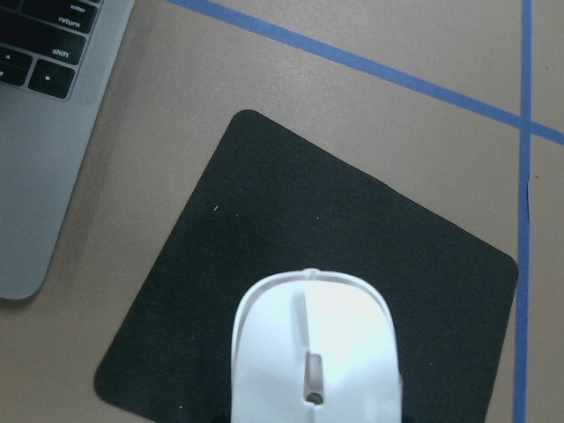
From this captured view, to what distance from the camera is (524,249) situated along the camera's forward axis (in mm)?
273

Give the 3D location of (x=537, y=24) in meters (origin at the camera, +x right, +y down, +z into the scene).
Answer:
(0.200, -0.149, 0.319)

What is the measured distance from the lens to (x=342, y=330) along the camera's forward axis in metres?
0.17

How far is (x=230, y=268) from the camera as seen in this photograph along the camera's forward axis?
21.1 centimetres

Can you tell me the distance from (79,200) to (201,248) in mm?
62

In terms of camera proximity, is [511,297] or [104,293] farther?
[511,297]

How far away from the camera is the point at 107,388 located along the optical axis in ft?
0.61

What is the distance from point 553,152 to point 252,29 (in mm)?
233

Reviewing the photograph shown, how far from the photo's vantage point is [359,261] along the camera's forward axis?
234 mm

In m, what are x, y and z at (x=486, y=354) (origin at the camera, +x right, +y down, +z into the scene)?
(0.125, 0.086, 0.249)

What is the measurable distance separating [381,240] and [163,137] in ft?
0.44

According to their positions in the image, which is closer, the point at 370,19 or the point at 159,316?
the point at 159,316

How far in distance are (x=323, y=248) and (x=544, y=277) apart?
6.32 inches

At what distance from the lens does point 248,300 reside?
0.596 feet

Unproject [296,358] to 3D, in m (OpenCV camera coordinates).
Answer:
(0.006, 0.055, 0.156)

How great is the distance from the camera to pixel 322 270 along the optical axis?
0.22 meters

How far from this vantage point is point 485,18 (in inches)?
11.93

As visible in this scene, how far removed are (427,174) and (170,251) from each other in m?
0.16

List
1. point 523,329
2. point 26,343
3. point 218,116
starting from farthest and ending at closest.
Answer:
point 523,329
point 218,116
point 26,343

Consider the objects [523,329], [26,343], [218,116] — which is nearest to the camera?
[26,343]

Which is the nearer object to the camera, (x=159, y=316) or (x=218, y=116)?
(x=159, y=316)

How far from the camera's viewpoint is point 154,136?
21.3cm

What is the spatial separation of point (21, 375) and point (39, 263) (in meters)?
0.05
